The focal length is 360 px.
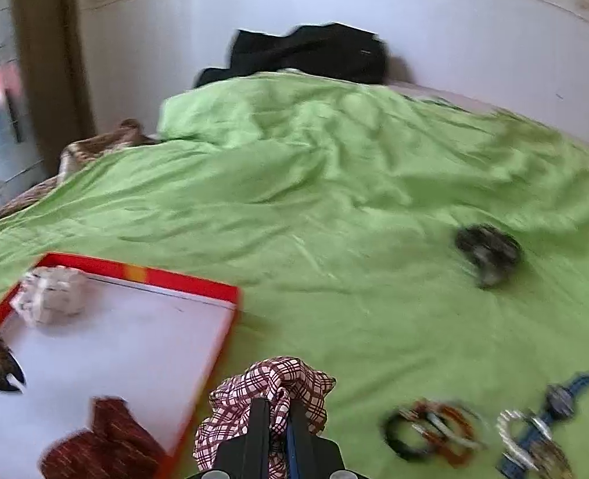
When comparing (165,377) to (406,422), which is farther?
(165,377)

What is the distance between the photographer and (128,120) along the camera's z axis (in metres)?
0.82

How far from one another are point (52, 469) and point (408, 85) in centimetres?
86.8

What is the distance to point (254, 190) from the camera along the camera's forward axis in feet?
1.82

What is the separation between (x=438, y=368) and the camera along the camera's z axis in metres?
0.30

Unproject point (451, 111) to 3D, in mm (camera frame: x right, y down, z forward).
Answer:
(254, -220, 524)

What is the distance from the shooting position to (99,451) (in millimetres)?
181

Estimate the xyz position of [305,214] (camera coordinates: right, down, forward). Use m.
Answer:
(0.017, -0.037, 0.532)

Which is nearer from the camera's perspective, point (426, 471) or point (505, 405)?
point (426, 471)

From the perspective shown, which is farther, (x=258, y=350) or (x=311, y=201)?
(x=311, y=201)

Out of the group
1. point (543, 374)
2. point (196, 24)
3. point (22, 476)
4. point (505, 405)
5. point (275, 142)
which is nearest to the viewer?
point (22, 476)

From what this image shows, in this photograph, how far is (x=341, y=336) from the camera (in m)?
0.33

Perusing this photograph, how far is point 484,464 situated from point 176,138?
741 mm

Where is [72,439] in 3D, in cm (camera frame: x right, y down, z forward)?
(-16.0, 13.5, 18.9)

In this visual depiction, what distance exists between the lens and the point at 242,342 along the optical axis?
1.062ft

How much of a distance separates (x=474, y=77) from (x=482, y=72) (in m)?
0.02

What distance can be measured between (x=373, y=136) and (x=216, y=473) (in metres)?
0.54

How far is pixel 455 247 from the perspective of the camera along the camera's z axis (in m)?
0.46

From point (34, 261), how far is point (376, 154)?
521mm

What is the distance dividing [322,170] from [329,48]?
310mm

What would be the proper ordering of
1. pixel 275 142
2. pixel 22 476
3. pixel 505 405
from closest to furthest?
1. pixel 22 476
2. pixel 505 405
3. pixel 275 142

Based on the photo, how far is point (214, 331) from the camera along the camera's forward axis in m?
0.33

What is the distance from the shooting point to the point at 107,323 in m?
0.32
